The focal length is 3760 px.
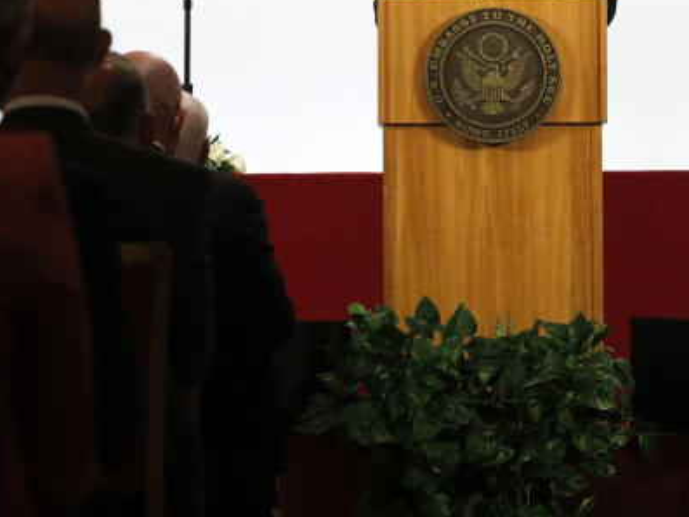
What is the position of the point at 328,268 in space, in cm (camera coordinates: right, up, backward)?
(-5, -3, -1091)

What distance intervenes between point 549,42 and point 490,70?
166 mm

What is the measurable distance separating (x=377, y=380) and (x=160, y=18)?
6.43 metres

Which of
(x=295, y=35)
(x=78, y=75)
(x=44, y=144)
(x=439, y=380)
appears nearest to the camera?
(x=44, y=144)

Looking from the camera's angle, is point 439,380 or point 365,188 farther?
point 365,188

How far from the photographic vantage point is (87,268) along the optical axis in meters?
3.81

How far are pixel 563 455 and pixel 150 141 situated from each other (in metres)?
2.83

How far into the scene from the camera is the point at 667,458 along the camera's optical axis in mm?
9440

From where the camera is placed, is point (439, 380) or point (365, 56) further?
point (365, 56)

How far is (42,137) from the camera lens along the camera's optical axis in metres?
3.23

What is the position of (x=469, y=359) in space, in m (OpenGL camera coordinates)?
(0.30, -0.25, -9.12)

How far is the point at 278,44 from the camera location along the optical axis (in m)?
15.2

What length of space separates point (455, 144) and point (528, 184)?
207mm

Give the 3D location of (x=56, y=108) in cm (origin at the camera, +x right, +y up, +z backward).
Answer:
(-35, 18, -456)

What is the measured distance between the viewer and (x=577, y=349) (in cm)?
915

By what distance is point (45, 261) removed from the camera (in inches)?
124

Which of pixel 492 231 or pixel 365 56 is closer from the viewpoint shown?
pixel 492 231

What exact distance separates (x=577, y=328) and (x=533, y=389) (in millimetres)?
264

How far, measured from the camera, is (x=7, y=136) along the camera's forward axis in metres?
3.16

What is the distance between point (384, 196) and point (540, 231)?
0.40m

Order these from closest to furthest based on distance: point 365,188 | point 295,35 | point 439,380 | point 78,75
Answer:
point 78,75, point 439,380, point 365,188, point 295,35

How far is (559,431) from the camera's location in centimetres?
908

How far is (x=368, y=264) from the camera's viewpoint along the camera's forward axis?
10907 mm
